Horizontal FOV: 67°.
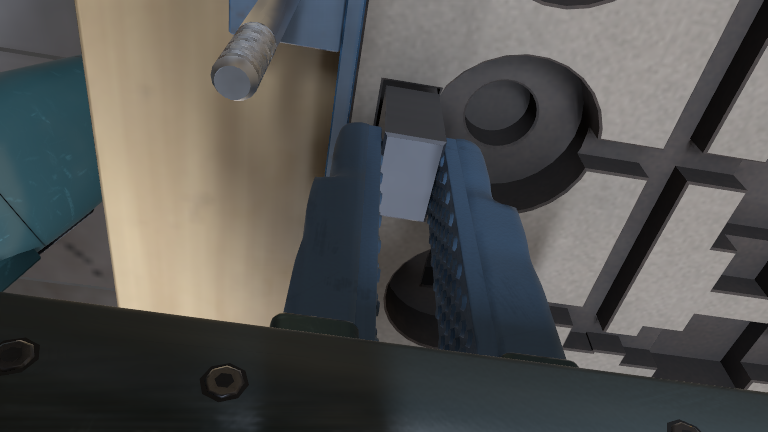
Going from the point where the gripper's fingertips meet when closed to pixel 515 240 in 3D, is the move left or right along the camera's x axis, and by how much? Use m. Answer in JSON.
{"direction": "right", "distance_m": 0.020}

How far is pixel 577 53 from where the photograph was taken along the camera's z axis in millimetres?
155

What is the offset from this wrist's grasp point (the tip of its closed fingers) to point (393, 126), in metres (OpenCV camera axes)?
(-0.003, -0.008, -0.012)

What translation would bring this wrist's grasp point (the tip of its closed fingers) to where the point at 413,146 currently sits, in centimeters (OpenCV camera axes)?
(0.2, -0.3, -1.4)

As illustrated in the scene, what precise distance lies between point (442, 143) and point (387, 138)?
0.013m

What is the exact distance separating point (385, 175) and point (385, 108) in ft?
0.060

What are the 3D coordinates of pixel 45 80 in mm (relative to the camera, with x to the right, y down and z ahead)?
(-229, -92, 390)

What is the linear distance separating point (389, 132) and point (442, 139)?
0.013m

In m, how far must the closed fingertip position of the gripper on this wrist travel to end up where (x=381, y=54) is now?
0.031

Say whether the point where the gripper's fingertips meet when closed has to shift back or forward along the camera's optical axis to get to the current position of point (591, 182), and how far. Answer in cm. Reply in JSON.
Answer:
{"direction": "forward", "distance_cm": 2.6}

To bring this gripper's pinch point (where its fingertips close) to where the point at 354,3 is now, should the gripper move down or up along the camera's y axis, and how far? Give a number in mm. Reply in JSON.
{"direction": "up", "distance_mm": 41}

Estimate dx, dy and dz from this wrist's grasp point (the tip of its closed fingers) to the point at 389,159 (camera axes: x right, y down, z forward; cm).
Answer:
(-0.4, 0.0, -1.2)

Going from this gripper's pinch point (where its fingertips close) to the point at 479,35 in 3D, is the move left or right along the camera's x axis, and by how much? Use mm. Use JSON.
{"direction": "right", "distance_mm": 20}

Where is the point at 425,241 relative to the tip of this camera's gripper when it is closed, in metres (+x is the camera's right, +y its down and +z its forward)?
(0.008, 0.022, 0.041)

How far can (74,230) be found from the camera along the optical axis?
1265 millimetres

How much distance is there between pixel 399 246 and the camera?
0.194 meters

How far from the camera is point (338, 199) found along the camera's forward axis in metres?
0.113

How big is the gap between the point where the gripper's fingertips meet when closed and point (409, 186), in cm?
1.0

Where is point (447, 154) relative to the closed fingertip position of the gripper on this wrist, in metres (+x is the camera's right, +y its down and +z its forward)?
(0.010, -0.001, -0.013)

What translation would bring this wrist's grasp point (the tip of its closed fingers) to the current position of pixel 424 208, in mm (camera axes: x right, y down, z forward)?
(5, 12, -4)
